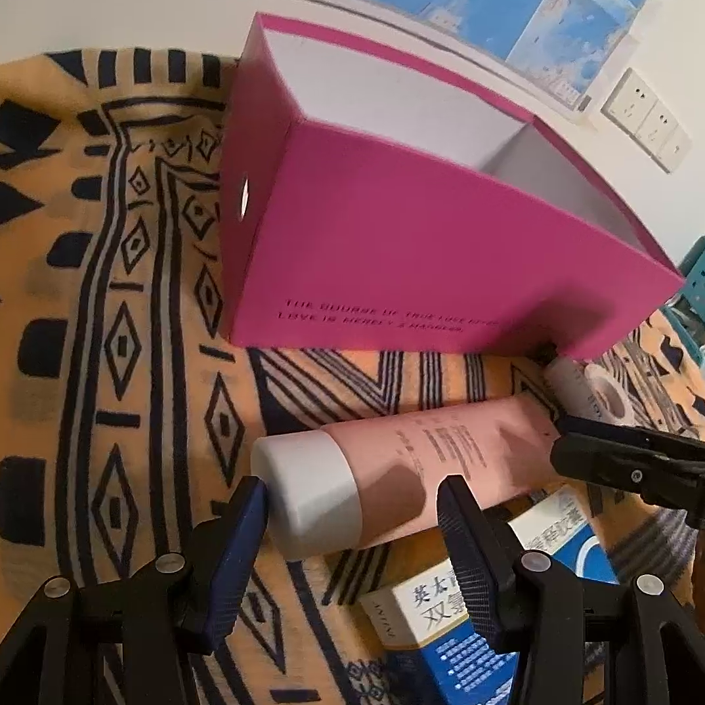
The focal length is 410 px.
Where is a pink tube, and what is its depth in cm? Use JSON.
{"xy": [417, 478], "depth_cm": 13.2}
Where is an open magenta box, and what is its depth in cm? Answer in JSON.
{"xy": [417, 235], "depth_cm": 13.9}
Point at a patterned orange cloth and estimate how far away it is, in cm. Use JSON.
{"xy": [24, 327], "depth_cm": 13.5}
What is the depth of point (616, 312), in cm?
22.8
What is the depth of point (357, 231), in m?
0.13
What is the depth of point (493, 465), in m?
0.15
